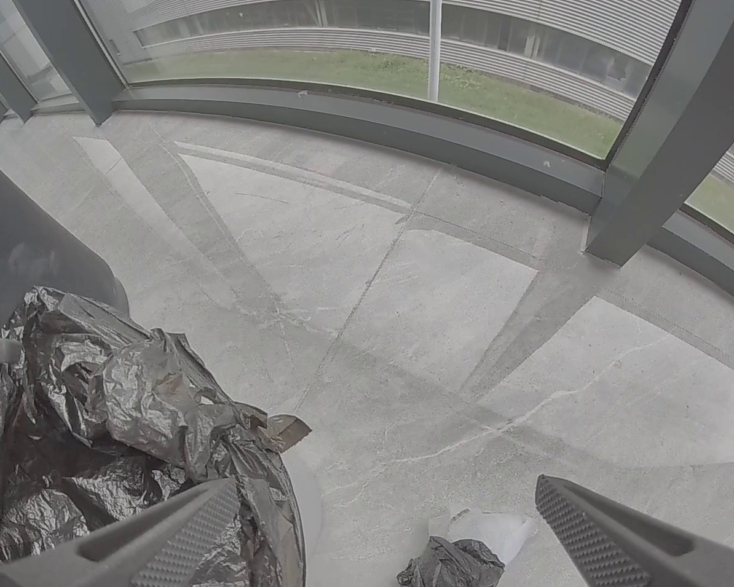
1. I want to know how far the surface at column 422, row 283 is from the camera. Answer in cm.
The surface at column 422, row 283 sits about 42.7 cm away.
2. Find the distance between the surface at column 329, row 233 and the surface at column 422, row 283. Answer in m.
Around 0.162 m, point to point.
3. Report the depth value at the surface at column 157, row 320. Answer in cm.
It's roughly 44.1 cm from the lens.
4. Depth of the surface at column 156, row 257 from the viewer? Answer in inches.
19.8 in or so.
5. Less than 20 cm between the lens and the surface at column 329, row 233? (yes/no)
No
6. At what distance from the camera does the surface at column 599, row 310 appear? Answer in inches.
It's roughly 15.0 in from the lens.
